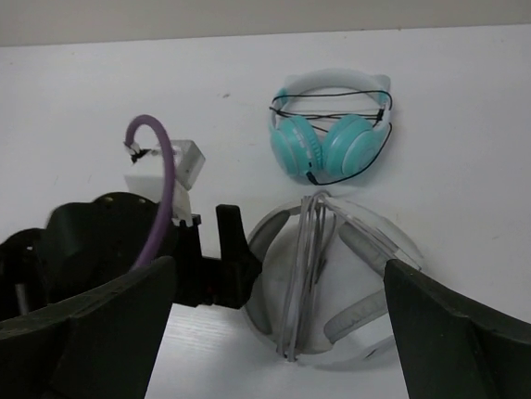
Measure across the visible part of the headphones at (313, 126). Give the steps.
Physical size ≈ 17.0 cm
Endpoints: (269, 126), (390, 126)
Size in the image = 390 - 269 = 121 px
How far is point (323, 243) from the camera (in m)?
0.478
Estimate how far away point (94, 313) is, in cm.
8.8
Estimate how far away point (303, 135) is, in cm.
47.0
